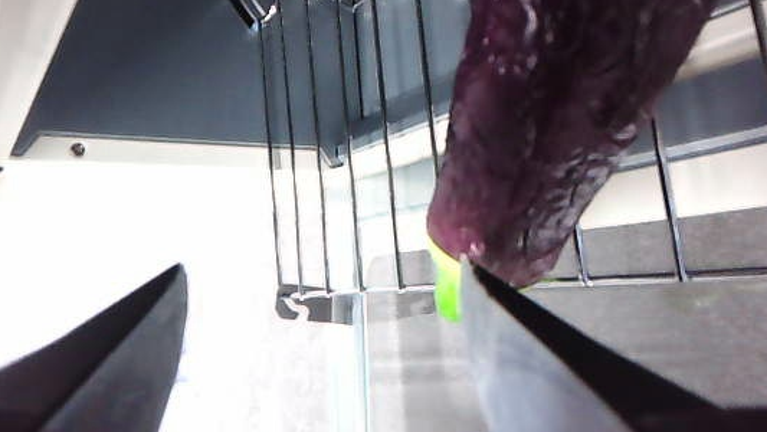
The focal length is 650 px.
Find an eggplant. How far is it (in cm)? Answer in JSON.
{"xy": [592, 25], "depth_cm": 11.2}
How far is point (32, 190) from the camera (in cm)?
26.9
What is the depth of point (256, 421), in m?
0.482
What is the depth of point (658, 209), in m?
0.213
